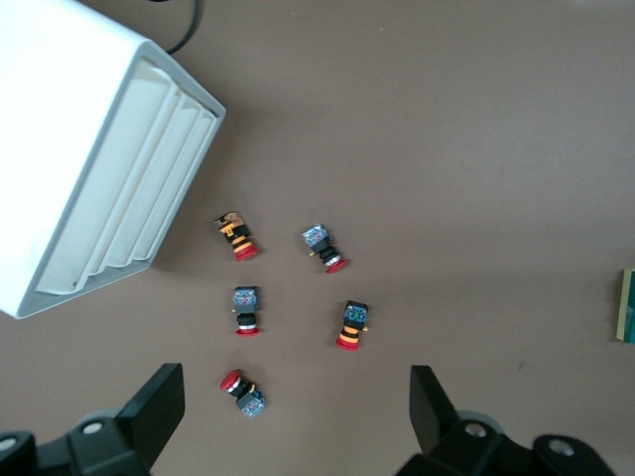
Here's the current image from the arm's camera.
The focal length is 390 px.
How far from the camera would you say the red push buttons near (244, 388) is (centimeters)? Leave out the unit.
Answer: 64.5
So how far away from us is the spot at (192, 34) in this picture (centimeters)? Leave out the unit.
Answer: 59.4
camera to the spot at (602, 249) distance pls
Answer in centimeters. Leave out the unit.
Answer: 63.5
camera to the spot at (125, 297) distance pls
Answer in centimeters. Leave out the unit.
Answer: 64.3
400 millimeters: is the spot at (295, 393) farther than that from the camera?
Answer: Yes.
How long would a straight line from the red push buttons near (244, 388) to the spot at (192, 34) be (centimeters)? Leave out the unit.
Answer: 57.6
